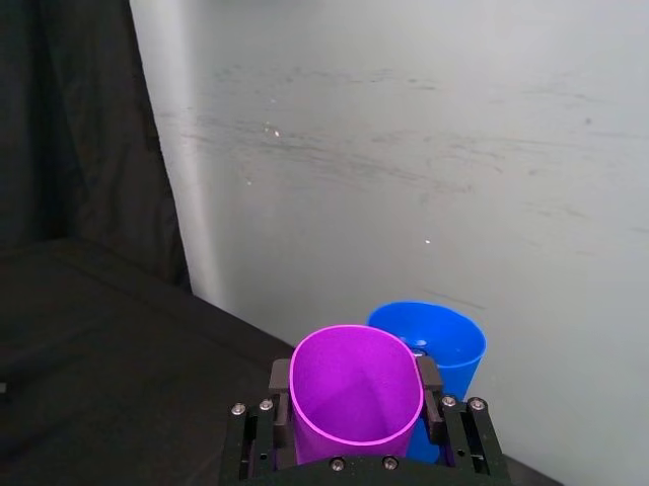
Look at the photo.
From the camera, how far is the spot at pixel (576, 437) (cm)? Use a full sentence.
In camera coordinates, the spot at pixel (576, 437) has a depth of 61.8 cm.

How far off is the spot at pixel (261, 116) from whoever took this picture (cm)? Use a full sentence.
Relative to the camera, the spot at pixel (261, 116) sits at a depth of 76.0 cm.

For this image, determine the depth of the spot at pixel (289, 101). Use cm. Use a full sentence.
Seen from the camera, the spot at pixel (289, 101) lies at a depth of 71.0 cm.

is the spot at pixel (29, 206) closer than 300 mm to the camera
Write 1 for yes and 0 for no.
0

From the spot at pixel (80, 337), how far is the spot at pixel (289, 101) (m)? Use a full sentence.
The 3D distance between the spot at pixel (80, 337) and the spot at pixel (289, 101) comes to 0.493 m.

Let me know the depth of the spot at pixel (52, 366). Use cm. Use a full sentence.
The distance between the lens and the spot at pixel (52, 366) is 43.6 cm.

